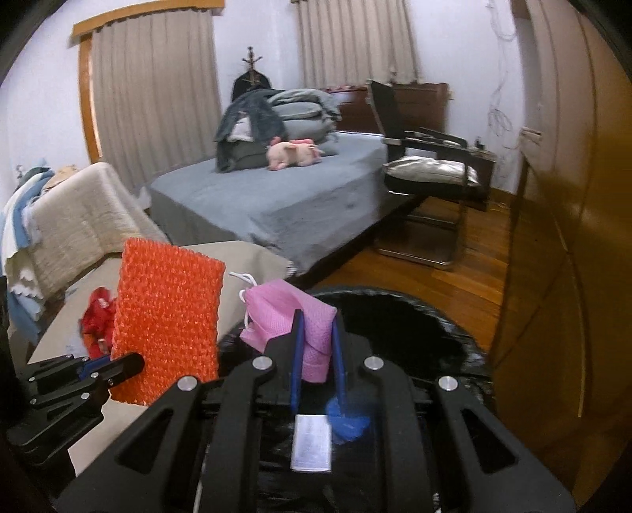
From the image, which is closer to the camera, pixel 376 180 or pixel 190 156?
pixel 376 180

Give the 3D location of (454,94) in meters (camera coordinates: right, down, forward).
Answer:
(1.234, -1.484, 1.546)

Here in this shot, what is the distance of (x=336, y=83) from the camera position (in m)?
2.193

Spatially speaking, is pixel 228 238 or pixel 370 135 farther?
pixel 370 135

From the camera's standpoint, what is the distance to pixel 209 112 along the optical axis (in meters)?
2.204

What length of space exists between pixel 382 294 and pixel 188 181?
1.586 meters

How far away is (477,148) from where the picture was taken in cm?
161.6

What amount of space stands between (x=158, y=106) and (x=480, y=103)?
3111mm

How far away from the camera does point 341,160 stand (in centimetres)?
130.2

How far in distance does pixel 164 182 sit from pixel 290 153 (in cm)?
114.8

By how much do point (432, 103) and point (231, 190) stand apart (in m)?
1.921

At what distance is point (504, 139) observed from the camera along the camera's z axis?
4.702ft

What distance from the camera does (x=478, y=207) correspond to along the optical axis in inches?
67.48

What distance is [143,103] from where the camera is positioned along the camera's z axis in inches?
62.65

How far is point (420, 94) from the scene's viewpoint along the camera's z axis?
1.709m

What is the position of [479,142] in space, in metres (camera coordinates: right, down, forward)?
(1.418, -1.021, 1.586)

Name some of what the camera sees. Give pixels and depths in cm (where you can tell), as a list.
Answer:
- black chair [427, 174]: 96.3 cm
- wooden wardrobe [553, 197]
- grey bed [269, 197]: 87.4 cm
- pink face mask [318, 333]: 11.4 cm

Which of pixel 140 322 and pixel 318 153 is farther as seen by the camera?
pixel 318 153
